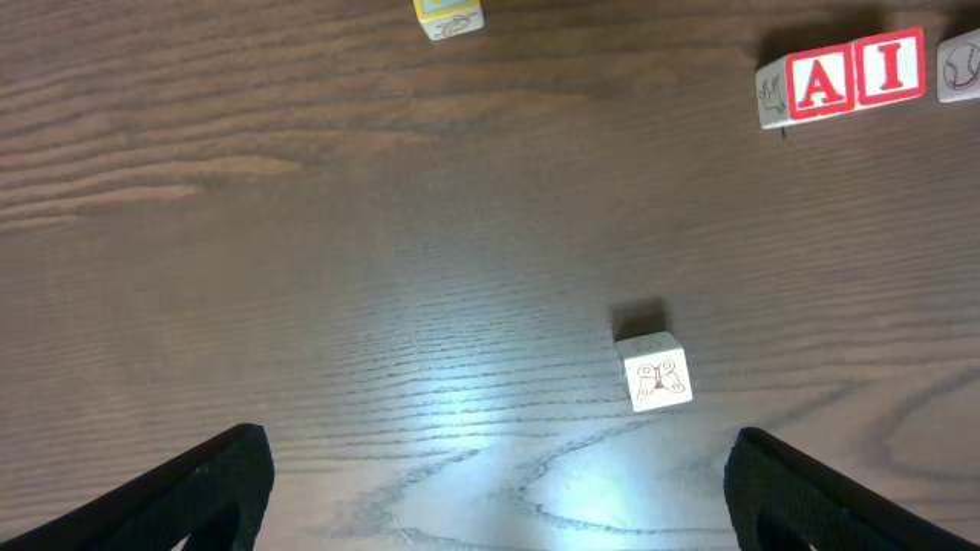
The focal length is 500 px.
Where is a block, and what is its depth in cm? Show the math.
Pixel: (651, 352)
Opposite edges: (627, 377), (687, 364)
Apparent size = √((687 − 627)² + (377 − 364)²) = 61 px
Real size ≈ 3.0 cm
Depth = focal length × real size / apparent size = 500 × 3.0 / 61 = 24.6 cm
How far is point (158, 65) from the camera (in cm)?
27.1
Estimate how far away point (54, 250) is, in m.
0.293
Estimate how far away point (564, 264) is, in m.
0.274
